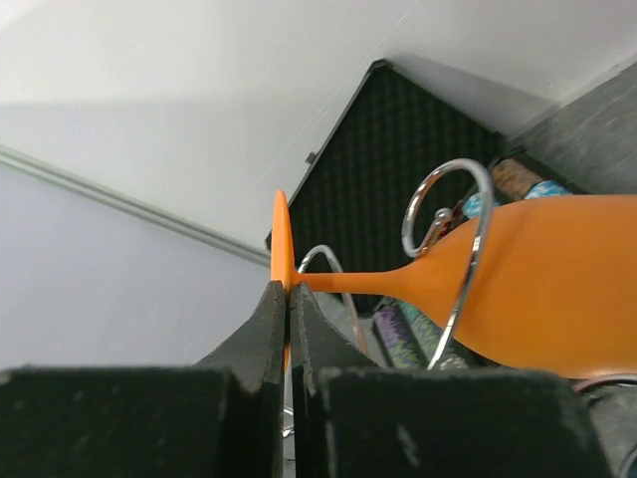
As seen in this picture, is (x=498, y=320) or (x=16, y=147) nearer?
(x=498, y=320)

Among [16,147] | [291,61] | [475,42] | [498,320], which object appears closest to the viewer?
[498,320]

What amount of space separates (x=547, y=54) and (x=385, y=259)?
0.341m

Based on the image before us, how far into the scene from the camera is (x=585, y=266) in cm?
14.1

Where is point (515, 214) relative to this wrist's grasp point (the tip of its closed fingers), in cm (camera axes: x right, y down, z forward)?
(7.9, -2.6, 0.5)

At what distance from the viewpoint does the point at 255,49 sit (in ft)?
1.996

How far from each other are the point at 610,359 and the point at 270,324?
116mm

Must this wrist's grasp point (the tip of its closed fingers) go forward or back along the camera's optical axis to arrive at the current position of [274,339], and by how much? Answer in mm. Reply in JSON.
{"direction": "back", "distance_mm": 56}

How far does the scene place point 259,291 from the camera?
3.541 ft

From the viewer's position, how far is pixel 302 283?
138 mm

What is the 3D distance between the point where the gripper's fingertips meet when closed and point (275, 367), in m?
0.071

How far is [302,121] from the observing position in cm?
71.4

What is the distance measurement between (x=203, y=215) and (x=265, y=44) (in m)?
0.486

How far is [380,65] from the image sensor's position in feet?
1.873

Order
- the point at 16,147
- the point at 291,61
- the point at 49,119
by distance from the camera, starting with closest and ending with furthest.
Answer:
the point at 291,61 → the point at 49,119 → the point at 16,147

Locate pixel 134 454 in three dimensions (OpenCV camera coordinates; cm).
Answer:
(-1.3, 1.5, 3.0)

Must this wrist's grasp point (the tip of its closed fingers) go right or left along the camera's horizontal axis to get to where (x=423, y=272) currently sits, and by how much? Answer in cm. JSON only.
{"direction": "right", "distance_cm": 4.8}

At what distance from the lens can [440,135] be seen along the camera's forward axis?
1.937 feet

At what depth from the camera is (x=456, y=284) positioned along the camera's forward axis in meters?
0.150

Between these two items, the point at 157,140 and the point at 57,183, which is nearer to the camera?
the point at 157,140

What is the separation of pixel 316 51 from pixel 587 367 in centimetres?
55.3

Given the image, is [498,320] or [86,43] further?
[86,43]

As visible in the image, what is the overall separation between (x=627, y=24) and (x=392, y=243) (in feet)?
1.245

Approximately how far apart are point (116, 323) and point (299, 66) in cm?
62.8

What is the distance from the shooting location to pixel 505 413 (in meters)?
0.033

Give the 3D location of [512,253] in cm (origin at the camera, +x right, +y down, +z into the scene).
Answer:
(6.4, 0.5, 14.7)

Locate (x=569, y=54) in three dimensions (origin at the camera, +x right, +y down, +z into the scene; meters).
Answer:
(0.314, -0.232, 0.555)
